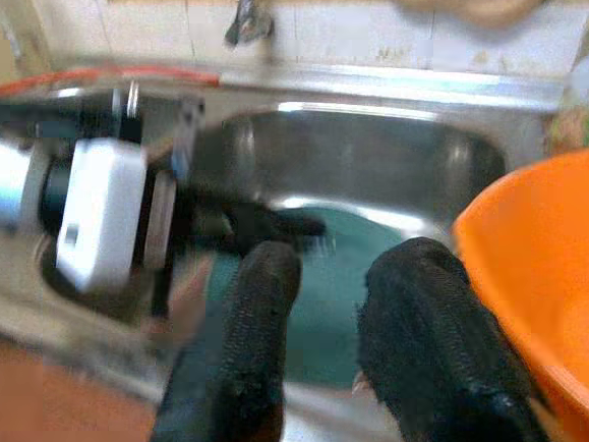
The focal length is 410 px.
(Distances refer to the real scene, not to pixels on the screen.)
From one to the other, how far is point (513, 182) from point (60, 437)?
0.248 meters

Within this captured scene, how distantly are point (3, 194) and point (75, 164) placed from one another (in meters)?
0.034

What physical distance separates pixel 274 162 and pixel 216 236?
32.8 cm

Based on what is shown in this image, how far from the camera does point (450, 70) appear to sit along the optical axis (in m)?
0.511

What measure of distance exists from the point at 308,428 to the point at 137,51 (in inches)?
28.52

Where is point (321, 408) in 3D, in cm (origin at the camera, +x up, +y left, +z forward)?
(-8.3, -1.2, 18.2)

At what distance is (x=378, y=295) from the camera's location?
0.090m

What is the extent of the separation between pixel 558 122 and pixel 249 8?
396 mm

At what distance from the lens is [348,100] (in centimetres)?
52.4

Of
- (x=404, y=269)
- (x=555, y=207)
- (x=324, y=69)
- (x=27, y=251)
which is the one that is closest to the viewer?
(x=404, y=269)

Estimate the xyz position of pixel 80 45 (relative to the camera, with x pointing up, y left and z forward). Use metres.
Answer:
(0.331, 0.403, 0.768)

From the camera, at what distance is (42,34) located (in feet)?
2.577

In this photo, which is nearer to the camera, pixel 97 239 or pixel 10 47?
pixel 97 239

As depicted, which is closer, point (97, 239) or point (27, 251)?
point (97, 239)

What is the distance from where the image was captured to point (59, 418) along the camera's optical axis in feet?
0.646

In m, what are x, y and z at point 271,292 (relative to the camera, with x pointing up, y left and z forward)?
(-0.013, 0.004, 0.077)

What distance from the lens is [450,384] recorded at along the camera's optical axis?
0.061 m

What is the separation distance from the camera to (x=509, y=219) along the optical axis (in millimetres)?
197

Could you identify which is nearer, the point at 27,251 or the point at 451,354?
the point at 451,354

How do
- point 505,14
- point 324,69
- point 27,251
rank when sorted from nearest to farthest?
point 27,251, point 505,14, point 324,69

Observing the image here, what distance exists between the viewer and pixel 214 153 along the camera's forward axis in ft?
1.696

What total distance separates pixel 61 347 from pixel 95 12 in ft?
2.266

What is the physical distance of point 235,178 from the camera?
54.6 cm
